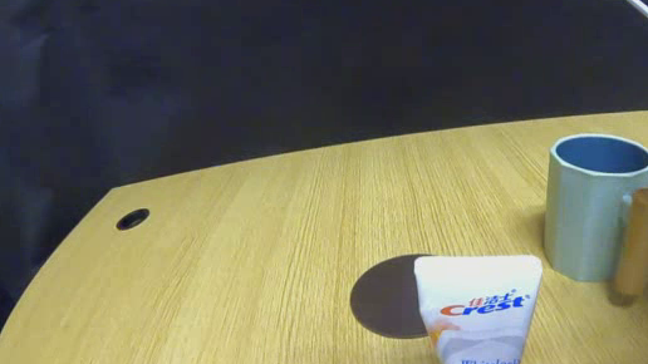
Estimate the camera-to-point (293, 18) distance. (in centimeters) 47.0 cm
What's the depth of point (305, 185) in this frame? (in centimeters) 53.3 cm
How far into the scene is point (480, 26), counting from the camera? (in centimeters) 45.9 cm
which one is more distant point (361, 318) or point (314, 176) Point (314, 176)
